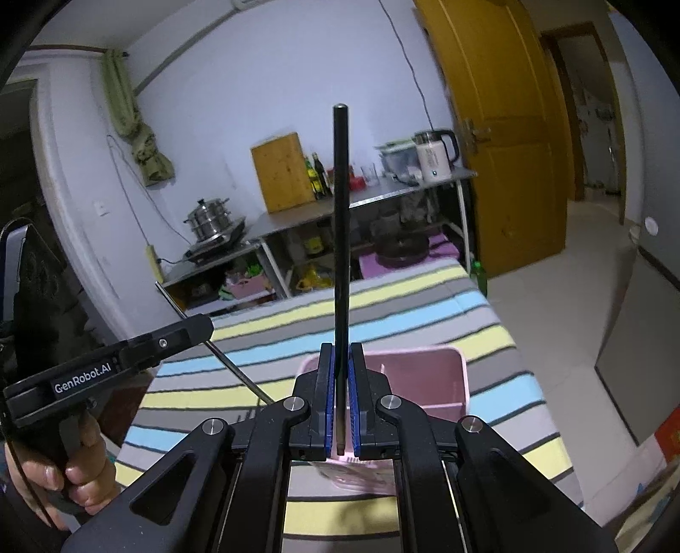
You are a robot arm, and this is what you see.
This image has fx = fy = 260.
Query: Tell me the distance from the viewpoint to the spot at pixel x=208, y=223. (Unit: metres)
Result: about 1.294 metres
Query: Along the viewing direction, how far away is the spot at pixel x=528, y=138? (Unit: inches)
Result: about 40.2 inches
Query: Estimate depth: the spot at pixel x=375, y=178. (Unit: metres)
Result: about 1.412 metres
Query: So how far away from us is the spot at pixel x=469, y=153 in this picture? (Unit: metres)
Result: about 1.088 metres
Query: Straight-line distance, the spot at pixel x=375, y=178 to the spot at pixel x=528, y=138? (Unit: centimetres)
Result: about 98.7 centimetres
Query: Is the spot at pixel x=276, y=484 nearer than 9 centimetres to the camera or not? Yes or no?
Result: yes
